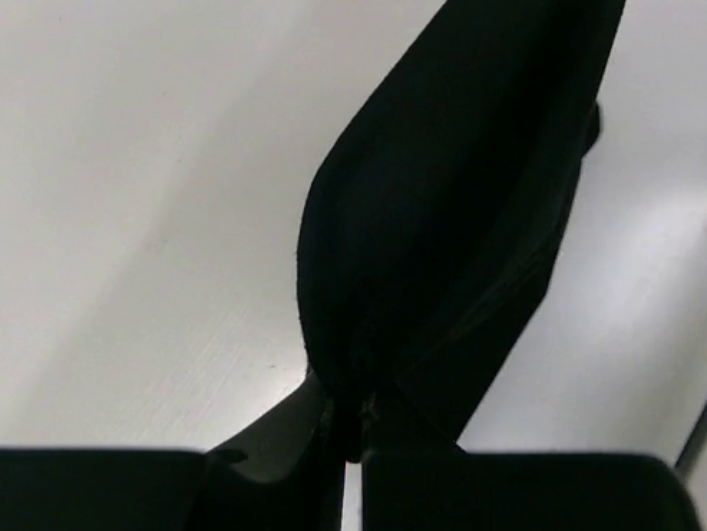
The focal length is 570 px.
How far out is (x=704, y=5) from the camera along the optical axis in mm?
471

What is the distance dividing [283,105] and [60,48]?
18.8 cm

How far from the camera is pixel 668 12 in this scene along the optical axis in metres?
0.469

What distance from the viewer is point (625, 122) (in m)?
0.449

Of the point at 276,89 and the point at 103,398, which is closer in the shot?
the point at 103,398

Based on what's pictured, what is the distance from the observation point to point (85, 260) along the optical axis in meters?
0.434

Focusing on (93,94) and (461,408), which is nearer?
(461,408)

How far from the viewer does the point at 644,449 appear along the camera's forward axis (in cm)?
40.0

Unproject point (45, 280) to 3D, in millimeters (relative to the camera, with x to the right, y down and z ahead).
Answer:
(-231, 12, 431)

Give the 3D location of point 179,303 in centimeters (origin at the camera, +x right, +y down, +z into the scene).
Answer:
(-12.9, 2.9, 42.6)

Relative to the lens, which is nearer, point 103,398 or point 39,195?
point 103,398

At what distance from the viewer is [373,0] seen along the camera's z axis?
1.551 ft

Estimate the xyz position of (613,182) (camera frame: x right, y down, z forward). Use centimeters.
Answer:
(20.6, -6.6, 44.0)

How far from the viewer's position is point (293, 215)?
438 millimetres

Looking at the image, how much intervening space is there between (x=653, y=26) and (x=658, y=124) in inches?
3.47

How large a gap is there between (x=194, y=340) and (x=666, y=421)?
14.02 inches

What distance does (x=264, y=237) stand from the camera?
1.426 ft

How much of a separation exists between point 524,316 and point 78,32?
42.3 centimetres

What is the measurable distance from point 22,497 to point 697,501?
47.1cm

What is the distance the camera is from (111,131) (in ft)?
1.491

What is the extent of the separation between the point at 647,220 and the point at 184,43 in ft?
1.304
